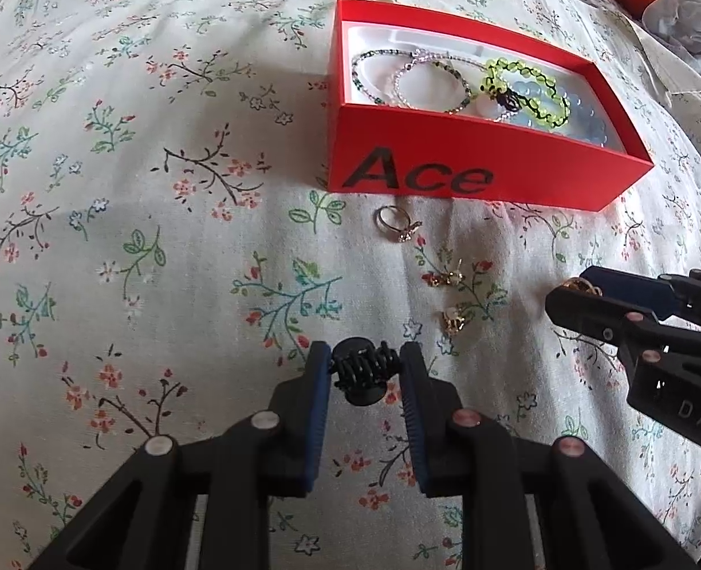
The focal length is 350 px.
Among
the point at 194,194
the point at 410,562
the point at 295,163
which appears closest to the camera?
the point at 410,562

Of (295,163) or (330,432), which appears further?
(295,163)

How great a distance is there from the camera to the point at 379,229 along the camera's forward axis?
16.4 cm

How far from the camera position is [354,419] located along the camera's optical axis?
0.431 feet

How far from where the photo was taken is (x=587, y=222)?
7.09 inches

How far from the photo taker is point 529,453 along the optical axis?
7.0 centimetres

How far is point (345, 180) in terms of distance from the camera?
0.515ft

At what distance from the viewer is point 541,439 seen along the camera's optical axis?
0.130 meters

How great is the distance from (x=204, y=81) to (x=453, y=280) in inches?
7.08

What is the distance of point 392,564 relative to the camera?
0.107m

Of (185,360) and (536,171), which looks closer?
(185,360)

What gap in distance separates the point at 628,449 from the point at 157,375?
231 mm

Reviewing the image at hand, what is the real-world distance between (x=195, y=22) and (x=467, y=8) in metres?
0.277

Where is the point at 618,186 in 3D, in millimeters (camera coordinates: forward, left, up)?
(158, -158, 56)

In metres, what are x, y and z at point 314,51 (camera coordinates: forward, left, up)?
(0.194, 0.025, 0.152)

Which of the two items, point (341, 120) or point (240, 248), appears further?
point (240, 248)

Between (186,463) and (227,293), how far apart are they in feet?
0.268

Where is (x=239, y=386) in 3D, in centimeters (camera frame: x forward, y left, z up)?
(12.9, 4.4, -4.0)

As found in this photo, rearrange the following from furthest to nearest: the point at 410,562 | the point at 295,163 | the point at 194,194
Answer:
1. the point at 295,163
2. the point at 194,194
3. the point at 410,562

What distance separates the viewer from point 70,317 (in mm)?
120

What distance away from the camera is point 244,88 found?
0.171 m

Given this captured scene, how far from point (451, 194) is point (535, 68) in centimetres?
9.3

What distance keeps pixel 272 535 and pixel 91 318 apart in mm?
115
